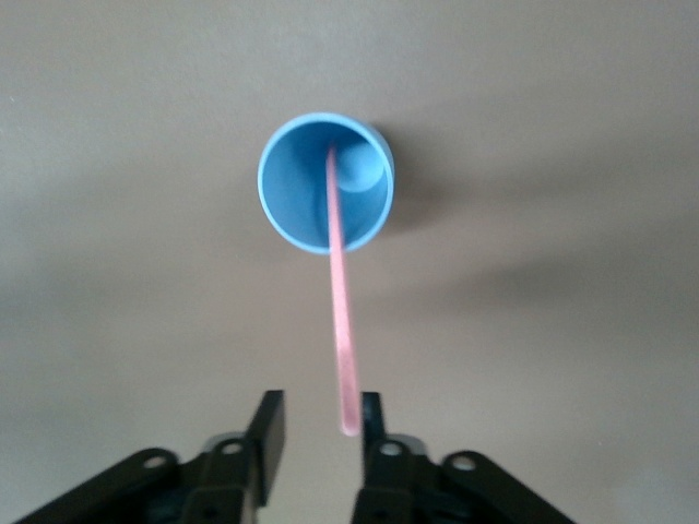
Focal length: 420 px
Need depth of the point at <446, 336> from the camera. 14.8 inches
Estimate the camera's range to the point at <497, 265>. 13.6 inches
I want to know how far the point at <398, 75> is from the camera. 12.1 inches
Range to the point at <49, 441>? 20.3 inches
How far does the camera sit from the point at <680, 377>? 13.9 inches
